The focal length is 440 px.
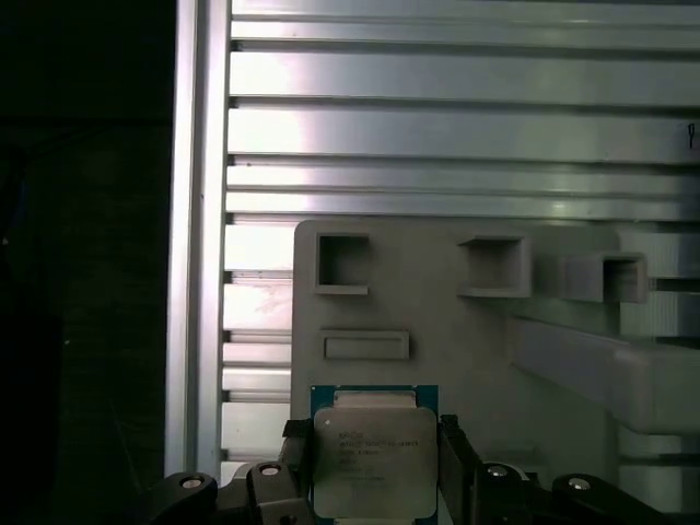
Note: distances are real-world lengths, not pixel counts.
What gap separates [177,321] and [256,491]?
21.4cm

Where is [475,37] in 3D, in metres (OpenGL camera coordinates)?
(0.088, 0.159, -0.299)

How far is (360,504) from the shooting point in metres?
0.147

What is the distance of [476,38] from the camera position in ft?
0.980

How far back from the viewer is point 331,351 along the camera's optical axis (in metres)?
0.276

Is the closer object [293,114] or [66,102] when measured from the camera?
[293,114]

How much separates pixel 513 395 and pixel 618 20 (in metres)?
0.269

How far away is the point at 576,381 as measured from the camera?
20.3cm

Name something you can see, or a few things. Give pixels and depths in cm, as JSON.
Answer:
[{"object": "cpu", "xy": [374, 459], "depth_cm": 14.7}]

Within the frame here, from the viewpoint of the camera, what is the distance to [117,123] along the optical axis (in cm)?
112.6

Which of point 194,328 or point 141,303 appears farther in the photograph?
point 141,303

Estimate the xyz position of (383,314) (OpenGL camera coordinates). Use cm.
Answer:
(2.3, -3.1, -28.6)

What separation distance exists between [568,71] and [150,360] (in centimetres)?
113.7

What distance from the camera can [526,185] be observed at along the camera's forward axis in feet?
0.972

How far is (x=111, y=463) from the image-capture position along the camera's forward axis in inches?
44.18

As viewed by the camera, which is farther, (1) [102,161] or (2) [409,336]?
(1) [102,161]

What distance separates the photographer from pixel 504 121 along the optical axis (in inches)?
11.70

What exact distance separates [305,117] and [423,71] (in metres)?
0.087
